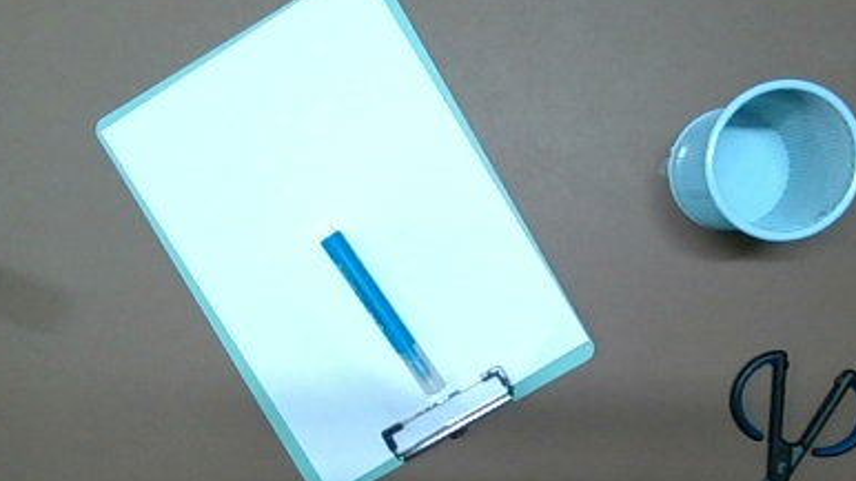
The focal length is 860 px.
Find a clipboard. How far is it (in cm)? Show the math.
Position in the image: (318, 125)
Opposite edges: (231, 40), (465, 429)
Span in the image = sqrt((465 - 231)^2 + (429 - 40)^2) = 454 px
Actual span ≈ 30.8 cm
Distance = focal length * actual span / span in the image = 860 * 30.8 / 454 = 58.3 cm
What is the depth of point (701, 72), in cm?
57.0
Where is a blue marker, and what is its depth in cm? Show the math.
Position in the image: (333, 244)
Opposite edges: (329, 235), (437, 389)
Span in the image = sqrt((437 - 329)^2 + (389 - 235)^2) = 188 px
Actual span ≈ 12.8 cm
Distance = focal length * actual span / span in the image = 860 * 12.8 / 188 = 58.6 cm
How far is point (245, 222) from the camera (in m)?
0.59
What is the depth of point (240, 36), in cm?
57.7
